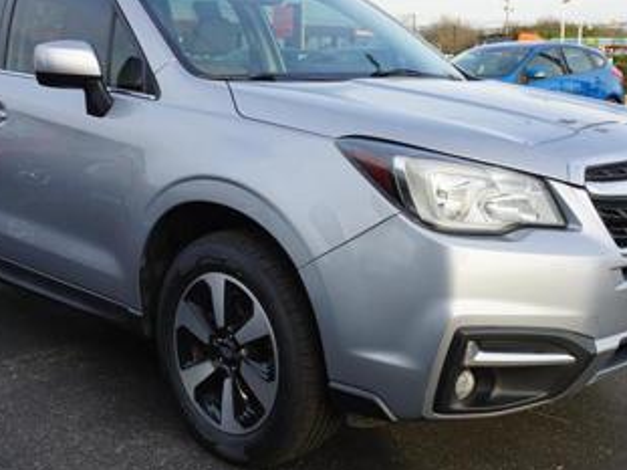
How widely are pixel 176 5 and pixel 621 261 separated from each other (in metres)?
1.95

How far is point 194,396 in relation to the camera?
10.8 ft

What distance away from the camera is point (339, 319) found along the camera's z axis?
271 cm

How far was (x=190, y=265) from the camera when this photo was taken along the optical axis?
3.14 metres

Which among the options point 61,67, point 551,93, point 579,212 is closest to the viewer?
point 579,212

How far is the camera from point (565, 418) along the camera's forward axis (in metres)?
3.60

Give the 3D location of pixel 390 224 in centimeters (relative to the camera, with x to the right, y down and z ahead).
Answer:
(21, -3, 259)

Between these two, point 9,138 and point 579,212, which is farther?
point 9,138

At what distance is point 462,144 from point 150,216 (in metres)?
1.18

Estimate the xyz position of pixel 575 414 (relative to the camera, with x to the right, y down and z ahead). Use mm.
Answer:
(1008, 688, 3641)

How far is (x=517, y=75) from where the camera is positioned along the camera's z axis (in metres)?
12.5

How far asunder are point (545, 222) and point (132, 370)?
2153mm

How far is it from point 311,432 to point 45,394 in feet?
4.54

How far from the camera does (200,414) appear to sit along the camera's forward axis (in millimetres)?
3262

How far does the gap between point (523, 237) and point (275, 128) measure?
2.75ft

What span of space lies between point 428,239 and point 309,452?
38.0 inches

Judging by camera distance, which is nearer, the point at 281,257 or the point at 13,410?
the point at 281,257

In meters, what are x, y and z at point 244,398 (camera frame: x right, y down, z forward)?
(-0.23, 0.54, 3.12)

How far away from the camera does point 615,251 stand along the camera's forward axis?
8.80 feet

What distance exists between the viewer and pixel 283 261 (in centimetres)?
290

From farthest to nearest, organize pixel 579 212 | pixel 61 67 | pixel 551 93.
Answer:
1. pixel 551 93
2. pixel 61 67
3. pixel 579 212

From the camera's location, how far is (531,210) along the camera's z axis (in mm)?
2651

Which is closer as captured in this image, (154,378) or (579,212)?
(579,212)
